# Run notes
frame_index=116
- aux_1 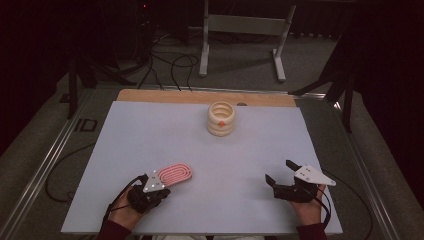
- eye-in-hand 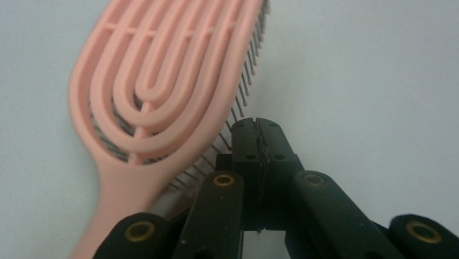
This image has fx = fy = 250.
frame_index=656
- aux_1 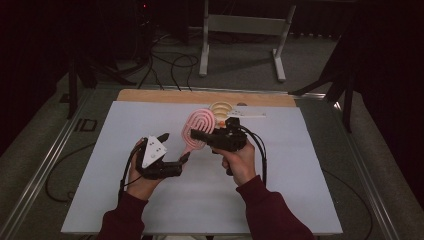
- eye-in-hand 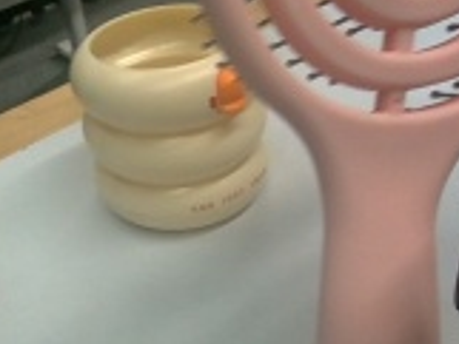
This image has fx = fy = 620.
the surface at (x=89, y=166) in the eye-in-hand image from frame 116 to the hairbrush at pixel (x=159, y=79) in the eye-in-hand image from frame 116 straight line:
5.8 cm
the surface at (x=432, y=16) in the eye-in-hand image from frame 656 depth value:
10.2 cm
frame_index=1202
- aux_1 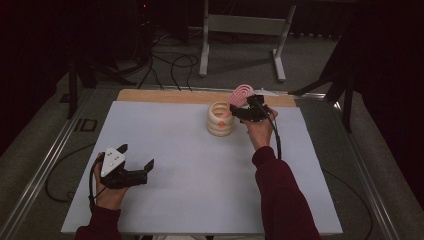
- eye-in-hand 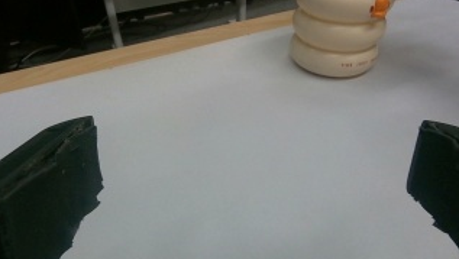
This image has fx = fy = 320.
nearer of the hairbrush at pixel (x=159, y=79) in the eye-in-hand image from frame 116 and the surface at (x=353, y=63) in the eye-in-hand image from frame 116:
The hairbrush at pixel (x=159, y=79) in the eye-in-hand image from frame 116
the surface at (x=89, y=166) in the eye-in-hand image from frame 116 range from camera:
12.1 cm
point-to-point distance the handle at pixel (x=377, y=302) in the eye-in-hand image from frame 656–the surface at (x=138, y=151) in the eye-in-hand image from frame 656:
21.7 cm
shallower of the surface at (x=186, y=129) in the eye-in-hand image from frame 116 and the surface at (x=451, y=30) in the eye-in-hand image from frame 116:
The surface at (x=186, y=129) in the eye-in-hand image from frame 116
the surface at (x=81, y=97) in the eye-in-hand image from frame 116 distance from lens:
10.1 cm
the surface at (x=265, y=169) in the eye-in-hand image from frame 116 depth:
7.7 cm
